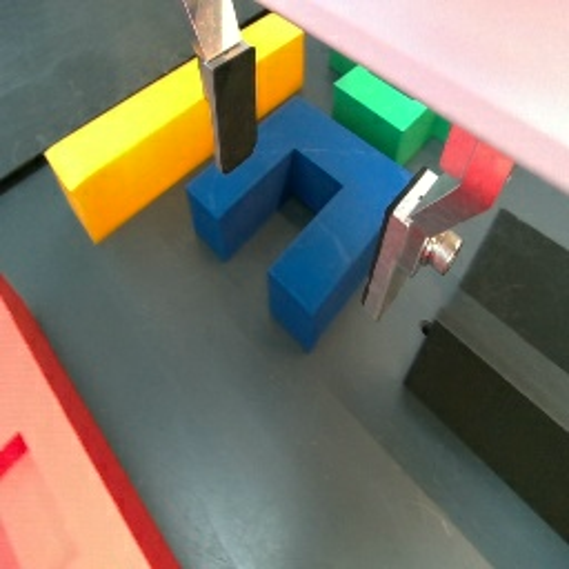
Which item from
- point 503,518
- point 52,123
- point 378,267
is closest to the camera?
point 378,267

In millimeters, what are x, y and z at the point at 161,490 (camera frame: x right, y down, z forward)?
(-54, 71, 161)

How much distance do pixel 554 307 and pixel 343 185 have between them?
0.393ft

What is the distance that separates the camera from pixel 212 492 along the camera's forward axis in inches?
6.31

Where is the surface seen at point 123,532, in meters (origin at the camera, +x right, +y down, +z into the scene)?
(-0.047, 0.056, 0.105)

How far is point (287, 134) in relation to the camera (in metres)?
0.229

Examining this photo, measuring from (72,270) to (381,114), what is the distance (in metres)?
0.218

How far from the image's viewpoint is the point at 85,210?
212 millimetres

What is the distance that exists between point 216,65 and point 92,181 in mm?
114

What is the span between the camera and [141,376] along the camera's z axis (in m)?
0.186

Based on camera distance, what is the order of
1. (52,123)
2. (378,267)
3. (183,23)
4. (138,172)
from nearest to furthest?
(378,267), (138,172), (52,123), (183,23)

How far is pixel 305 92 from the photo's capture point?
304 mm

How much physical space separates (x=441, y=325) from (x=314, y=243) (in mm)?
71

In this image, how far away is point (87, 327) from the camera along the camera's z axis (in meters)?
0.200

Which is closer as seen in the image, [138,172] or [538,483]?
[538,483]

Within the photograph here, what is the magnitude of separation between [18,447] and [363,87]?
0.252 m

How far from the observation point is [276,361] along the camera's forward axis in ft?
0.621

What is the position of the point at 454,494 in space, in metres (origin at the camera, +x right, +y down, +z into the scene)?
(0.081, 0.071, 0.158)

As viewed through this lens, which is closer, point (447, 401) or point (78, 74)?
point (447, 401)

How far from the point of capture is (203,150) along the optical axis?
0.259 m

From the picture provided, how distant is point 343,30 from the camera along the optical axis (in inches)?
2.99

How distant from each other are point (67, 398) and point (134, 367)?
0.149 feet
